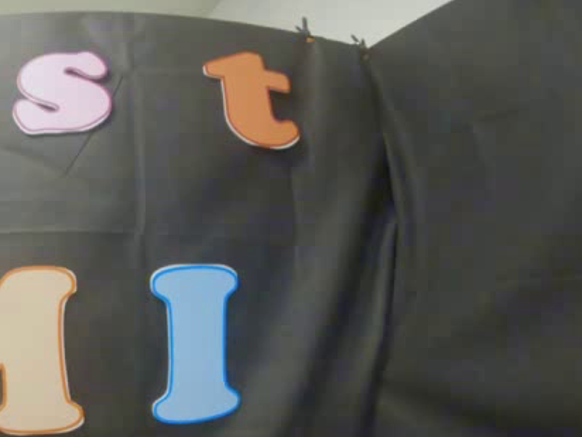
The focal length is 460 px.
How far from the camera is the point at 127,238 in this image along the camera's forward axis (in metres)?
0.75

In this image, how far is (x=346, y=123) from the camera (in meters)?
1.10

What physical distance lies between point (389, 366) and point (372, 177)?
467 mm

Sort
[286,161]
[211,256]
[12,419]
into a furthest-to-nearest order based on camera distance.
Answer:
1. [286,161]
2. [211,256]
3. [12,419]

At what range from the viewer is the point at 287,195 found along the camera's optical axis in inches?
37.60

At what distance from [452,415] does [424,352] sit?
0.506 ft

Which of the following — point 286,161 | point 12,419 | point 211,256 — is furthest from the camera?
point 286,161

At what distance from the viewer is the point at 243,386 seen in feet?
2.55

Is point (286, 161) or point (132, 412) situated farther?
point (286, 161)

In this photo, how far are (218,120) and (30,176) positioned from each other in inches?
15.89

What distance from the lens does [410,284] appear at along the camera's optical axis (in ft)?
3.13

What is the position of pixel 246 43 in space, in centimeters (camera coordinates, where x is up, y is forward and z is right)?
(48.7, 105.4, -6.4)

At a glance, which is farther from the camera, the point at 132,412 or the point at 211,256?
the point at 211,256

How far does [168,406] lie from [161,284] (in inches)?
9.55

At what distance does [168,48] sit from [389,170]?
0.59 metres

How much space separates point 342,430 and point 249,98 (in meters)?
0.81

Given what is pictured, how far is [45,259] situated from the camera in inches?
26.14

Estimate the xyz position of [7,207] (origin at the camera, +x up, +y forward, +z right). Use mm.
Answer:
(38, 660, -469)

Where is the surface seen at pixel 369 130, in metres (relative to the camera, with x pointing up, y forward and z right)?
(0.248, 1.125, 0.211)

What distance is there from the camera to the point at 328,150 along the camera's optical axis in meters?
1.04

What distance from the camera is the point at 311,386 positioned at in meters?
0.85

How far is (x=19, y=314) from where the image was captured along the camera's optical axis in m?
0.61

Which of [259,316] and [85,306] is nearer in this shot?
[85,306]
